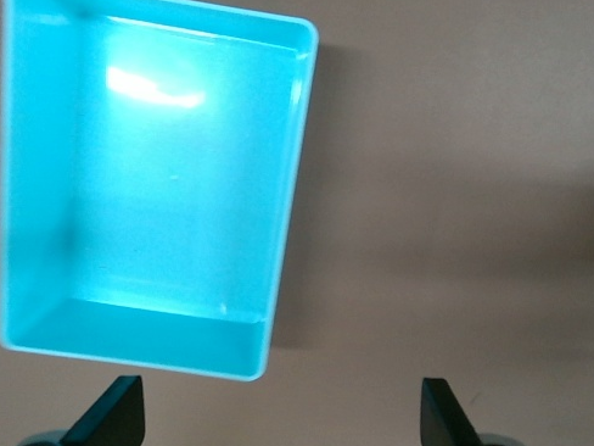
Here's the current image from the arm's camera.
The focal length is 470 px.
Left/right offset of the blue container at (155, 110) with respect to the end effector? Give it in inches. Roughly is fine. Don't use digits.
six inches left
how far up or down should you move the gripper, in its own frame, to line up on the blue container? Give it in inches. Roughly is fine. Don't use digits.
six inches up
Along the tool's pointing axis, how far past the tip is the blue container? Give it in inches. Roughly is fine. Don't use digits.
thirteen inches
